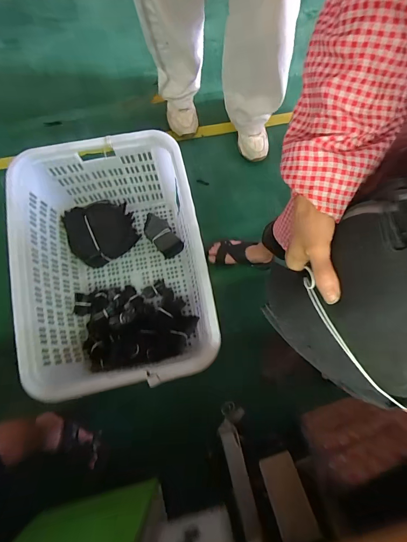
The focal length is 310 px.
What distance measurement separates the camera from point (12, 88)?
127.9 centimetres

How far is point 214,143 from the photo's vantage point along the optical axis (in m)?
1.21

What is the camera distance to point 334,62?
0.932 ft

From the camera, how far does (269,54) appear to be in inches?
32.41

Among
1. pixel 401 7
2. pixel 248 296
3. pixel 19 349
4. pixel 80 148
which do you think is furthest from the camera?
pixel 248 296

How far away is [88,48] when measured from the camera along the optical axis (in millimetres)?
1351

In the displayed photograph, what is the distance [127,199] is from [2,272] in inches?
20.24

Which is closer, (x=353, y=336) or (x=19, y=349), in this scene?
(x=353, y=336)

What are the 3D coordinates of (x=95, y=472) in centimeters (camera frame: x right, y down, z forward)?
(-31.7, 59.1, 92.0)

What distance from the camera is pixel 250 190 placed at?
115.9cm

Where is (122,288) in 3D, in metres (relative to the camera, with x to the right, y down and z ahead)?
(-0.279, 0.062, 1.085)

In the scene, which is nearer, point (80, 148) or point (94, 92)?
point (80, 148)

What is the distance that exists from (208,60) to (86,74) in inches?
20.60

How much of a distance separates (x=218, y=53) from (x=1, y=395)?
1.47m

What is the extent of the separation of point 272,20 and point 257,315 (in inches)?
34.19

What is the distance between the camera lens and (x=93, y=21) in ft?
4.44

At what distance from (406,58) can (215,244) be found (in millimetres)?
842

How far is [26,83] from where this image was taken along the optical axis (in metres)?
1.29

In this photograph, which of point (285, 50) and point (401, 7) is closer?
point (401, 7)

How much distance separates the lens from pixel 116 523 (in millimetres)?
787

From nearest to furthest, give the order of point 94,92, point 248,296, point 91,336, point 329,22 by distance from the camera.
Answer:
point 329,22
point 91,336
point 248,296
point 94,92

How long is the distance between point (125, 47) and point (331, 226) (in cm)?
151.5

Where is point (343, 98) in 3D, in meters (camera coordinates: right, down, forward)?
(0.130, -0.159, 0.283)
